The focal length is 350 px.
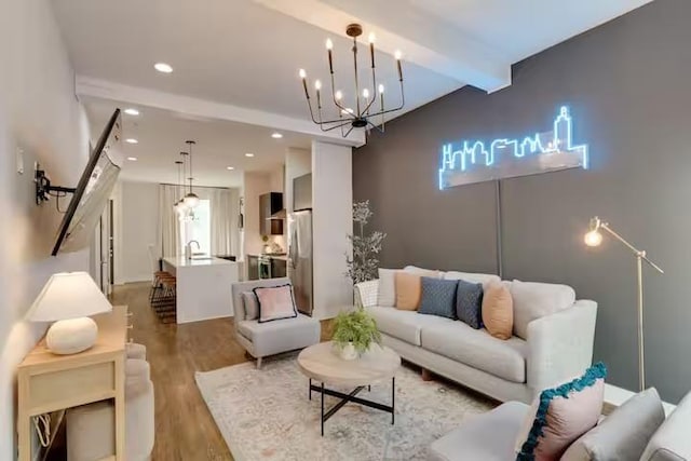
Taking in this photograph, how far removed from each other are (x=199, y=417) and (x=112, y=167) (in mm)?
1886

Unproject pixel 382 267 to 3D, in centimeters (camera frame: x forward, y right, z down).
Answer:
(537, 58, 57)

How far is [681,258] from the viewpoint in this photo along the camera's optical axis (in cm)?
251

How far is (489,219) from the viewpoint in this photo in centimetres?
380

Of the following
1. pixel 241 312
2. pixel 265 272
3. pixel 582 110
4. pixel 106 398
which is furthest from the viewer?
pixel 265 272

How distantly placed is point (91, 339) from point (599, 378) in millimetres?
2374

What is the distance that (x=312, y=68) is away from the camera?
3518 millimetres

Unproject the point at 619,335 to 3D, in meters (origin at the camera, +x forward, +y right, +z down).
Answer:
(2.84, 2.24, 0.86)

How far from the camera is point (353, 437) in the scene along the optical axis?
7.56ft

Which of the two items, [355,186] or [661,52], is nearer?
[661,52]

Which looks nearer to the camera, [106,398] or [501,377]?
[106,398]

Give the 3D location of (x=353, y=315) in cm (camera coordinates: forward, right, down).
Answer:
(260, 6, 64)

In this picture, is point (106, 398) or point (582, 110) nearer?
point (106, 398)

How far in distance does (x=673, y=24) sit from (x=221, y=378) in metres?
4.66

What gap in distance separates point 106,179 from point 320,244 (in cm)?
350

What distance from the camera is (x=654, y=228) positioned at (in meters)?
2.63

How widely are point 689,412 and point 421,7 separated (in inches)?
113

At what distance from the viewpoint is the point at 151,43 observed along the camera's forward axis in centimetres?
302

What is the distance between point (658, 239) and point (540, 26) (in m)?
1.96

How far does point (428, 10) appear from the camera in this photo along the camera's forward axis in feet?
9.02

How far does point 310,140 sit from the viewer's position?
5590mm

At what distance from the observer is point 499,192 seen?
12.1 ft

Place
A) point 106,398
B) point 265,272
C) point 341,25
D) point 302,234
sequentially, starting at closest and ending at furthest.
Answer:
point 106,398 < point 341,25 < point 302,234 < point 265,272
